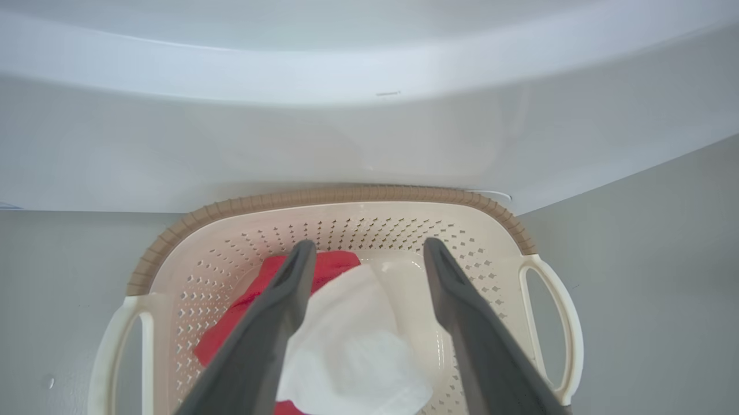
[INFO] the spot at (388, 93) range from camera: 127mm
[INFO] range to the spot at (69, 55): 103mm
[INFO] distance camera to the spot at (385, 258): 343mm
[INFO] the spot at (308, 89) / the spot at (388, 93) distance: 37mm
